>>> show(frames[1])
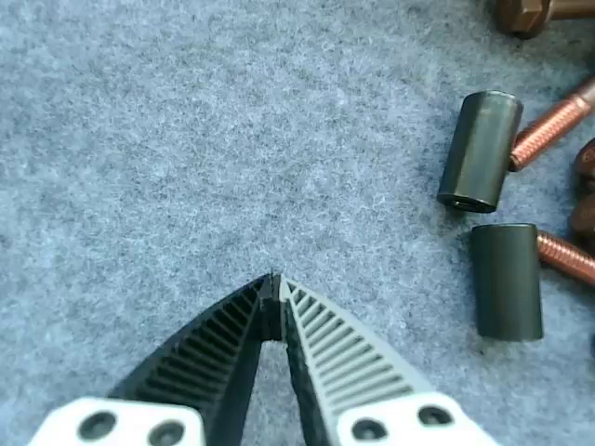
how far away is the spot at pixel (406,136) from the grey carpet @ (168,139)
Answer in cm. Roughly 7.6 centimetres
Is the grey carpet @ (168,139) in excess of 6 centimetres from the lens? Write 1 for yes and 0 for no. 1
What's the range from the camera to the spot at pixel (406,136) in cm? Roughly 13.6 centimetres
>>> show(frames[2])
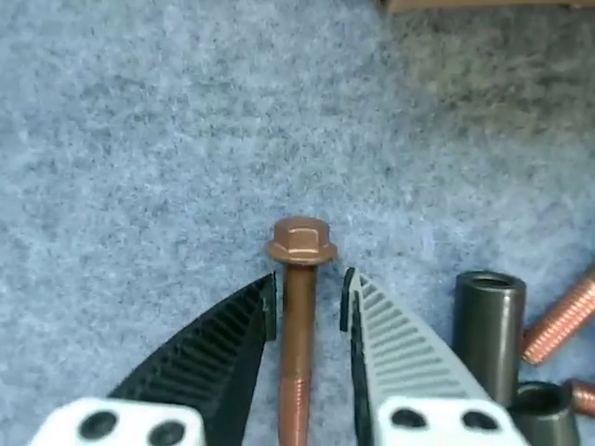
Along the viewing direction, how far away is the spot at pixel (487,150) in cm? Roughly 11.7 centimetres
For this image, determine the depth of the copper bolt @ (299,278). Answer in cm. Roughly 11.4 centimetres
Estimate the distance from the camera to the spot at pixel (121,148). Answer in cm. Roughly 12.4 centimetres
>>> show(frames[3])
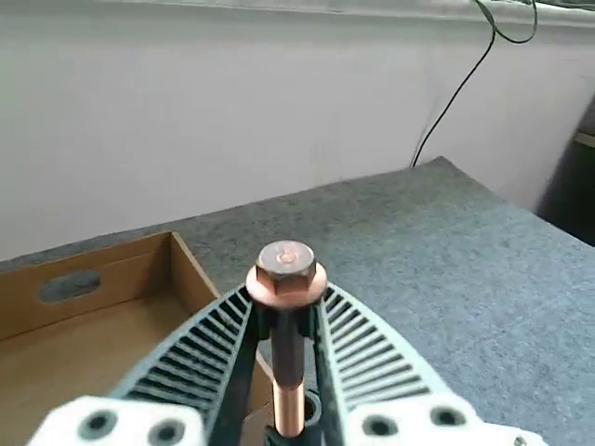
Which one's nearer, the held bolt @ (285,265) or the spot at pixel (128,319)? The held bolt @ (285,265)
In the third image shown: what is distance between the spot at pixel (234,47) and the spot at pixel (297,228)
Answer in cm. Roughly 22.1 centimetres
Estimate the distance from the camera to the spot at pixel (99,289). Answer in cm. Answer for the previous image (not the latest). Roughly 13.0 centimetres
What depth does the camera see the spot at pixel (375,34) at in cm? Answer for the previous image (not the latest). Roughly 11.5 centimetres
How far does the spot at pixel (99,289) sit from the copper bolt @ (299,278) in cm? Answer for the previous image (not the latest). Roughly 6.4 centimetres
